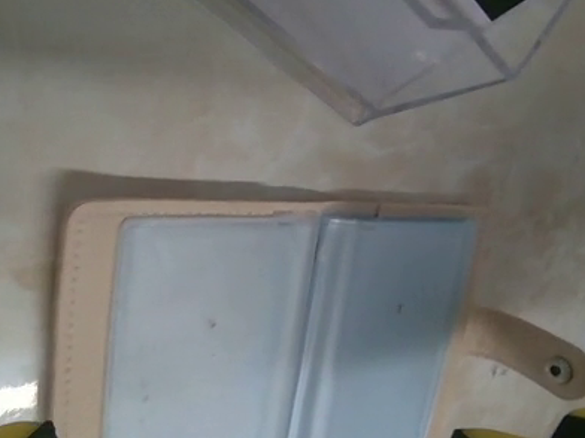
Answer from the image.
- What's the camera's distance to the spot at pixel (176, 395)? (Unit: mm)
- 157 mm
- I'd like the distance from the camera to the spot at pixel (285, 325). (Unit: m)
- 0.173 m
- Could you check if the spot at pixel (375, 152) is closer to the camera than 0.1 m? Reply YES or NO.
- NO
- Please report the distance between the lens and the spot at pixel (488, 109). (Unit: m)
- 0.218 m
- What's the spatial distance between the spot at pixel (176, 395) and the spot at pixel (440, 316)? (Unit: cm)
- 10.3 cm
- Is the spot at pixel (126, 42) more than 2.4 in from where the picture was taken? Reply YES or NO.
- YES
